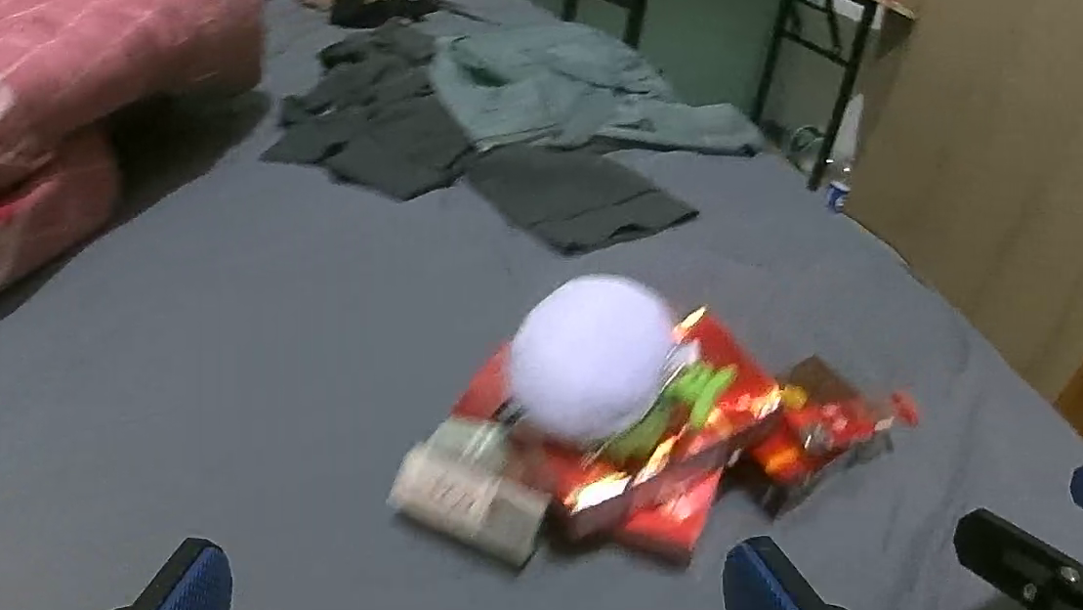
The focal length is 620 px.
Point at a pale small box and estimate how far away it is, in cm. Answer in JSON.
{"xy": [465, 499], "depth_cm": 24.1}
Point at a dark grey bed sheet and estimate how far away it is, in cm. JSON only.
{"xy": [294, 327], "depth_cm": 35.0}
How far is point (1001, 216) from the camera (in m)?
1.343
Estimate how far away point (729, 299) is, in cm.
41.2
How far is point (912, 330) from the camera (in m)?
0.419
